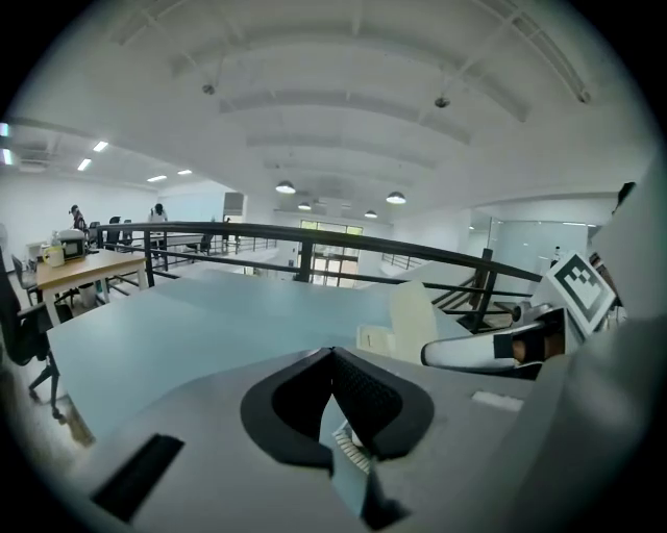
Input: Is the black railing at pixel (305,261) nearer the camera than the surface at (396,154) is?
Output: yep
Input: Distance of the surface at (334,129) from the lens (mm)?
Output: It's roughly 3447 millimeters from the lens.
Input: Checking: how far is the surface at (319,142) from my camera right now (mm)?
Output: Around 3986 millimeters.
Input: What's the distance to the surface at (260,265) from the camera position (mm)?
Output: Roughly 986 millimeters from the viewpoint.
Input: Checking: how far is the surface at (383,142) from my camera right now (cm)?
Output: 365.0 centimeters, roughly.
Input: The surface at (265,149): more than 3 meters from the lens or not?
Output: yep
